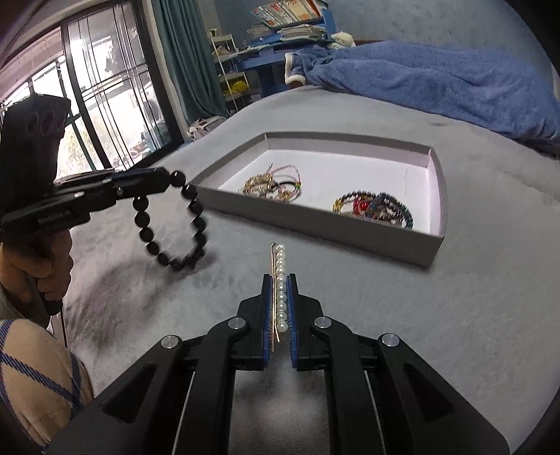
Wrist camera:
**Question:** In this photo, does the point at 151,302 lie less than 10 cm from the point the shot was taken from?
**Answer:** No.

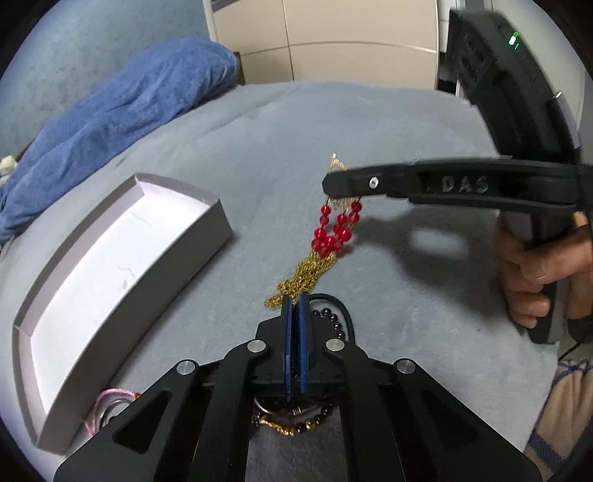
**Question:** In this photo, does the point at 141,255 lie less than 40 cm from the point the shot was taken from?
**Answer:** Yes.

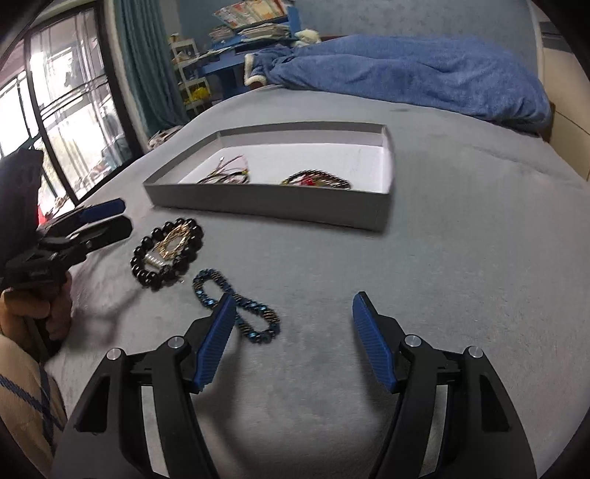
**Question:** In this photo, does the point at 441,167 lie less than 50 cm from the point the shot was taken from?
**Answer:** Yes.

